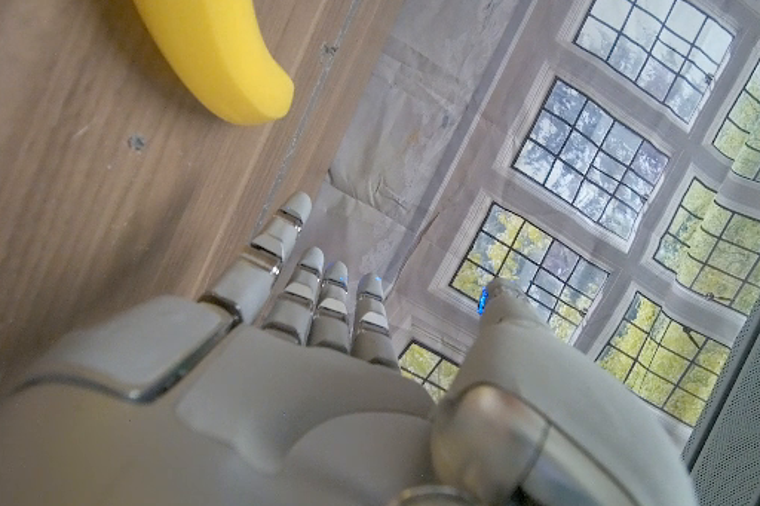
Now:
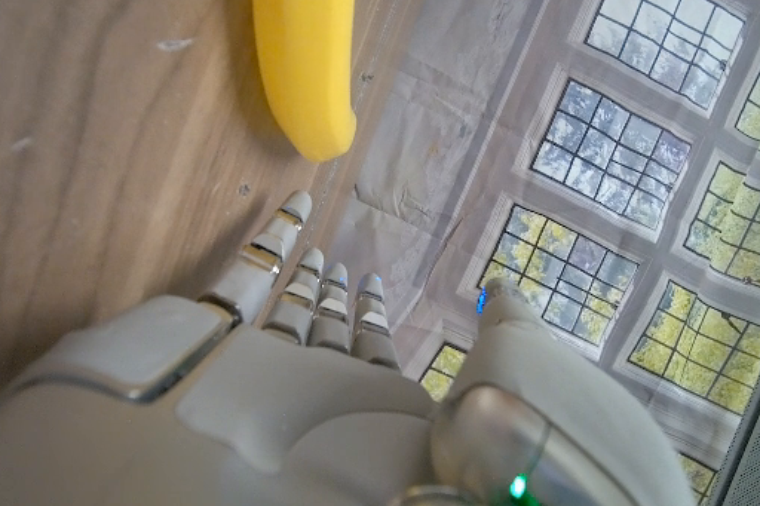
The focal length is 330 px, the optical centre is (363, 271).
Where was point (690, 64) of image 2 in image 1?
[677, 75]
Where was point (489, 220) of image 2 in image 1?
[466, 217]
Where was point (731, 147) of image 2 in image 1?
[706, 164]
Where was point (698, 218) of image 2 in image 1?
[669, 232]
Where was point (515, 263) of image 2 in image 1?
[489, 263]
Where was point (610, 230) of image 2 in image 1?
[585, 237]
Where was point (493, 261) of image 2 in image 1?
[467, 260]
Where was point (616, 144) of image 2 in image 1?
[598, 150]
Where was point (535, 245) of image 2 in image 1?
[510, 247]
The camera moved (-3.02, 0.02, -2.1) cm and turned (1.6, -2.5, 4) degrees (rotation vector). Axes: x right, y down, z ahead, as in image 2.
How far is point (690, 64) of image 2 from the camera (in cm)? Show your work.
Match in image 1: (677, 75)
Lens distortion: small, but non-square pixels can throw off triangulation
Depth by eye ≈ 60.6 cm
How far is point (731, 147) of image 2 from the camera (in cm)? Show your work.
Match in image 1: (706, 164)
Lens distortion: small, but non-square pixels can throw off triangulation
Depth by eye ≈ 62.0 cm
